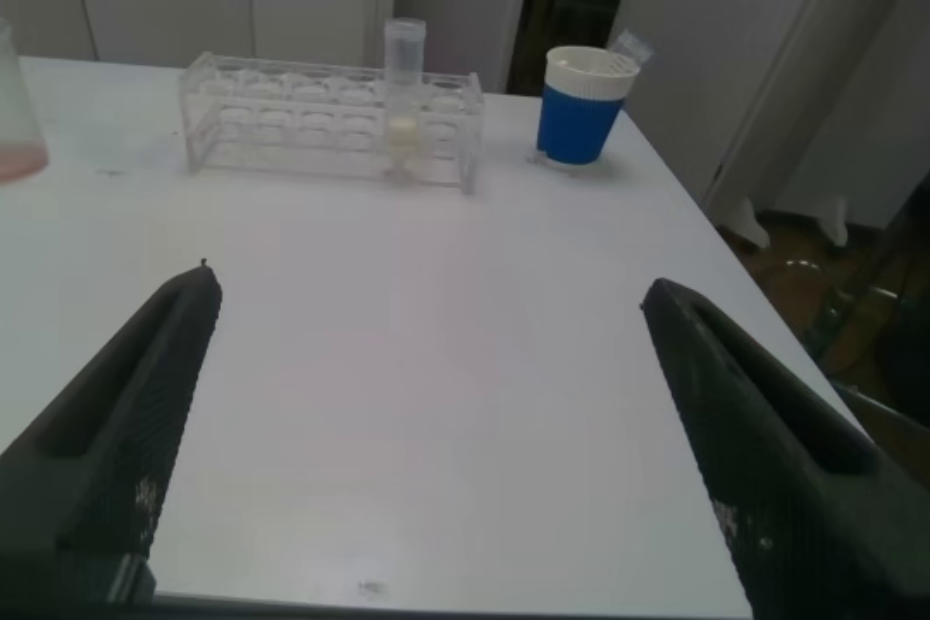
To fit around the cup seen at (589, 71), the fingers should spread 6 centimeters.
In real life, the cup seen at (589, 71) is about 10 centimeters long.
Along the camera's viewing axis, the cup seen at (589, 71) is 49 centimeters out.
